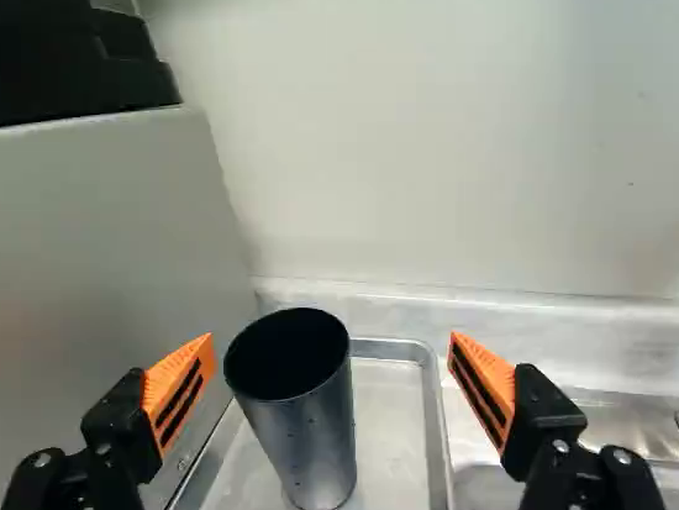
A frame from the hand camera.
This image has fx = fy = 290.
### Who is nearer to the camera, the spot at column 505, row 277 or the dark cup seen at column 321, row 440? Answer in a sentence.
Between the spot at column 505, row 277 and the dark cup seen at column 321, row 440, the one more in the foreground is the dark cup seen at column 321, row 440.

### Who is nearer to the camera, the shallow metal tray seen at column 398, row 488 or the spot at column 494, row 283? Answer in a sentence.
Between the shallow metal tray seen at column 398, row 488 and the spot at column 494, row 283, the one more in the foreground is the shallow metal tray seen at column 398, row 488.

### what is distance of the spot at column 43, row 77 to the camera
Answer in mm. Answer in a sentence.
From the viewpoint of this photo, the spot at column 43, row 77 is 166 mm away.

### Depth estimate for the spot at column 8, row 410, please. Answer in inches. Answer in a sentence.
The distance from the camera to the spot at column 8, row 410 is 5.4 in.

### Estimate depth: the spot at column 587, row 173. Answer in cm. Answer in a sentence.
The estimated depth of the spot at column 587, row 173 from the camera is 29.8 cm.

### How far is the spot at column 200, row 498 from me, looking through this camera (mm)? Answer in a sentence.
The spot at column 200, row 498 lies at roughly 259 mm from the camera.

